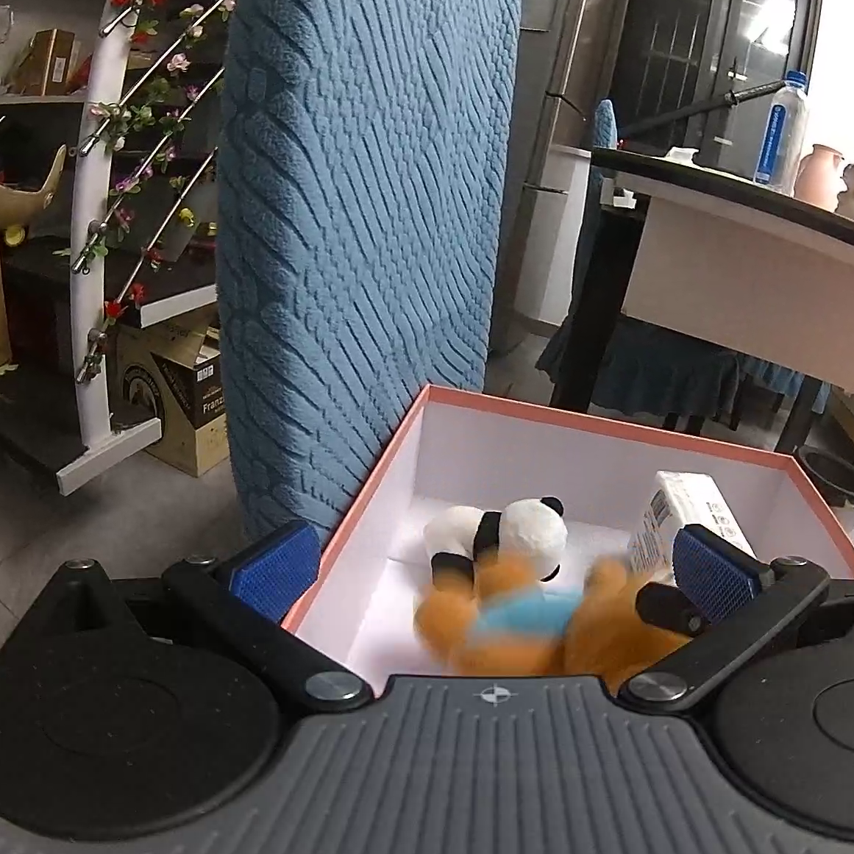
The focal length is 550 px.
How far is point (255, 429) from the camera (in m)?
0.220
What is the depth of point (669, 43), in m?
2.001
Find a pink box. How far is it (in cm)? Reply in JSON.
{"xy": [461, 447], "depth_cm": 46.5}
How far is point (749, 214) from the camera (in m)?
0.508
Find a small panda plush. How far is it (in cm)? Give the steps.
Location: (530, 527)
Endpoints: (427, 551), (566, 537)
Size in pixels = √((566 - 427)² + (551 - 537)²) = 140 px
True size ≈ 10.3 cm
Distance from the camera = focal length · true size / size in pixels = 550 · 10.3 / 140 = 40.5 cm
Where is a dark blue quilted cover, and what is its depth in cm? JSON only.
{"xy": [371, 55], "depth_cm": 22.4}
